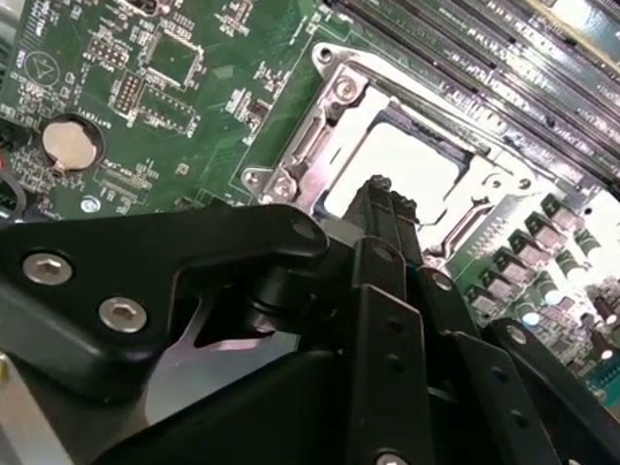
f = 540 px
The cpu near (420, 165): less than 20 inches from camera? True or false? true
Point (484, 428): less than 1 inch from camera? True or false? false
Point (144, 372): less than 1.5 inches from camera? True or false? false
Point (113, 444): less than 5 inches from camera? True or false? true
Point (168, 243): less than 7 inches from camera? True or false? true
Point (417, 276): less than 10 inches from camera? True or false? true
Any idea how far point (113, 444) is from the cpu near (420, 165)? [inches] 6.3 inches
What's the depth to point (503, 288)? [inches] 9.0 inches
